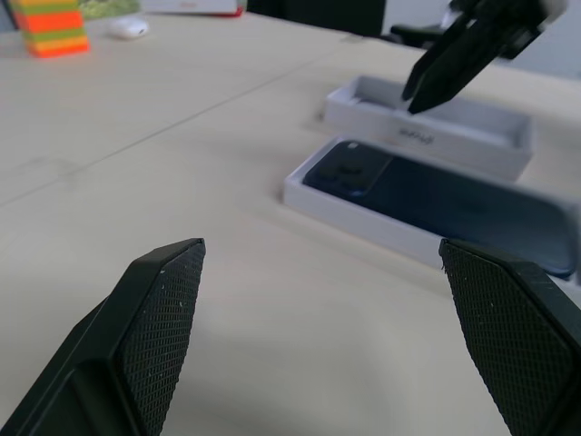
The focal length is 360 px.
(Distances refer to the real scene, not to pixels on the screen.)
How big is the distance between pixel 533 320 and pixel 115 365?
0.072m

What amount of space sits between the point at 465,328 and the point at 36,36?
0.508 m

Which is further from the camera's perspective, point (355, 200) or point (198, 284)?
point (355, 200)

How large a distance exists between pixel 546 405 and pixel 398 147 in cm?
28.1

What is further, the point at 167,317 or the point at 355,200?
the point at 355,200

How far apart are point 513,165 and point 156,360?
30.3cm

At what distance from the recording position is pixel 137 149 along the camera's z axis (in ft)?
0.892

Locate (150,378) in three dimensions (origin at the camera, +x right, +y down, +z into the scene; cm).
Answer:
(-2.6, 2.9, 6.5)

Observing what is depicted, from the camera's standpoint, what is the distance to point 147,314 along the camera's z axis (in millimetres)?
64

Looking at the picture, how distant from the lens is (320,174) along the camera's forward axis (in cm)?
23.0

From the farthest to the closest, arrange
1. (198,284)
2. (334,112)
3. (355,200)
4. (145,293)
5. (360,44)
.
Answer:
(360,44) → (334,112) → (355,200) → (198,284) → (145,293)

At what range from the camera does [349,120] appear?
1.065 ft

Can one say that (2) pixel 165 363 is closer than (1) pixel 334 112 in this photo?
Yes

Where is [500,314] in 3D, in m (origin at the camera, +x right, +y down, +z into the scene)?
(0.043, 0.020, 0.074)

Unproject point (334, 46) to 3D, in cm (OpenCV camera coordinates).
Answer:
(6.8, -27.6, 56.9)

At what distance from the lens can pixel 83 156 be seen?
0.850ft

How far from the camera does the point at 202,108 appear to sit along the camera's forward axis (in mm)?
336

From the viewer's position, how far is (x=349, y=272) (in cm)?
19.1

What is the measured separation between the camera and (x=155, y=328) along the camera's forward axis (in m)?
0.067

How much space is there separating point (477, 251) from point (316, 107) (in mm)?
299

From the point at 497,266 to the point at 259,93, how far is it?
13.45 inches

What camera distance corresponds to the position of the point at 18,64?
0.404 metres

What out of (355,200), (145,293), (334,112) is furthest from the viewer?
(334,112)
